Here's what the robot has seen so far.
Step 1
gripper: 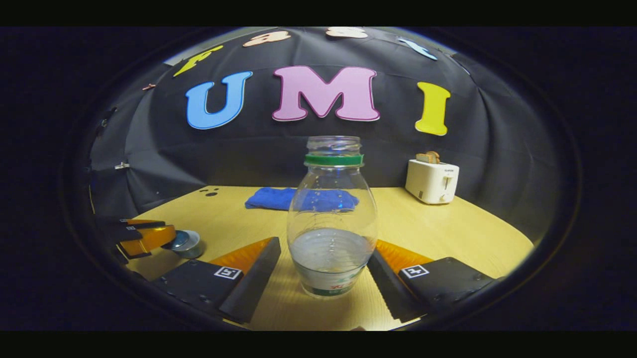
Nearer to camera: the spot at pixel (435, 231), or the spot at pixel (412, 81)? spot at pixel (435, 231)
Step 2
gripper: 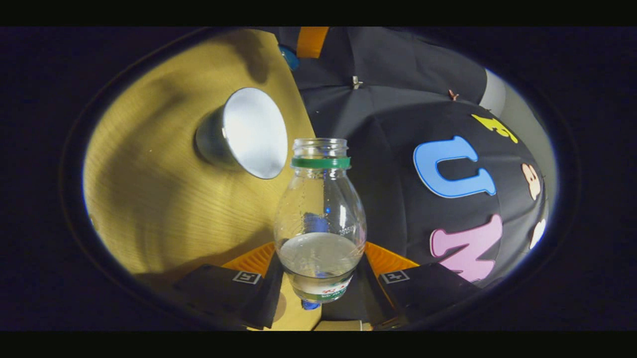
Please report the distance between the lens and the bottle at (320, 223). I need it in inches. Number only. 3.5
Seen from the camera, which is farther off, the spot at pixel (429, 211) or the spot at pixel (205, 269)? spot at pixel (429, 211)
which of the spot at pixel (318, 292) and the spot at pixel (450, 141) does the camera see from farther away spot at pixel (450, 141)
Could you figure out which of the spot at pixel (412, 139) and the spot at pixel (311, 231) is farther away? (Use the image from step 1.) spot at pixel (412, 139)
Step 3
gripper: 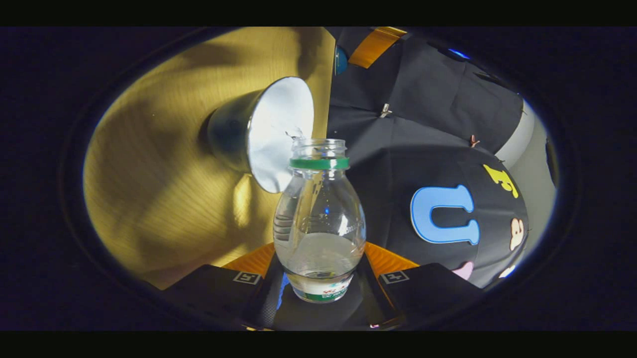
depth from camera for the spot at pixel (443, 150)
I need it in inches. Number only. 18.7
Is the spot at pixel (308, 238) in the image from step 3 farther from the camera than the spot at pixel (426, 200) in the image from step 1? No
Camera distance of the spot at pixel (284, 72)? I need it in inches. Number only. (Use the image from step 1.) 16.5
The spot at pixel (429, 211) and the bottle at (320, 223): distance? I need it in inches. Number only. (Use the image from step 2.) 19.4
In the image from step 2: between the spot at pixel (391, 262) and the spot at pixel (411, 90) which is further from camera spot at pixel (411, 90)
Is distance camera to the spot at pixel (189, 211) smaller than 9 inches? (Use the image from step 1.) No
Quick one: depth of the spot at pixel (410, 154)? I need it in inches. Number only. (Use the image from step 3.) 20.0
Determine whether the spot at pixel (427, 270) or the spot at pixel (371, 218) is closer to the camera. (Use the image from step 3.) spot at pixel (427, 270)
